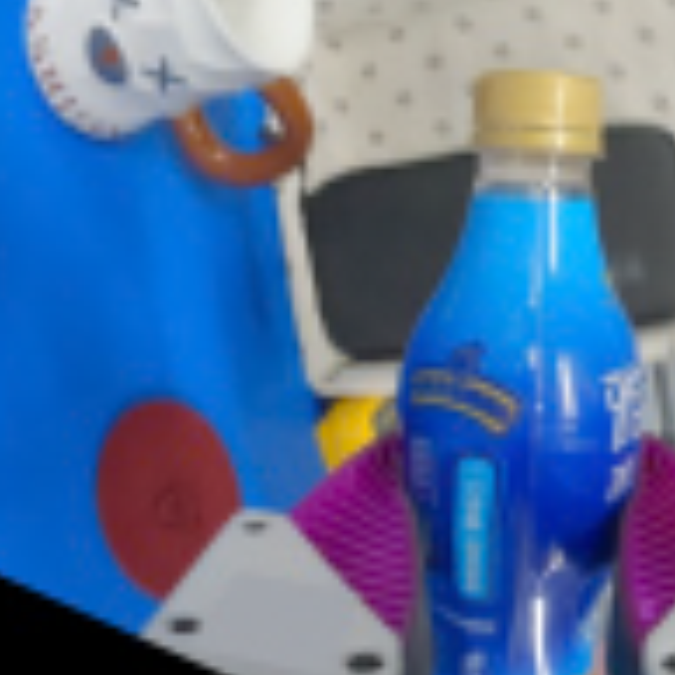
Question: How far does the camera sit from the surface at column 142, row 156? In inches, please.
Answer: Around 10.1 inches

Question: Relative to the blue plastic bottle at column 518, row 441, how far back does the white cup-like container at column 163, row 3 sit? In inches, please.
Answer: Around 2.2 inches

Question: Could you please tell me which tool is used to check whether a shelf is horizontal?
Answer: A spirit level

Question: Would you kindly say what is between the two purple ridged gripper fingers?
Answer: A bottle

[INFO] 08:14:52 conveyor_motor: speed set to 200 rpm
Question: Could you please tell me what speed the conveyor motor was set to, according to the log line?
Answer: 200 rpm

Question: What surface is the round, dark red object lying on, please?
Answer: A bright blue surface

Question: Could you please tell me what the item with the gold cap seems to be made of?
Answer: It seems to be made of plastic.

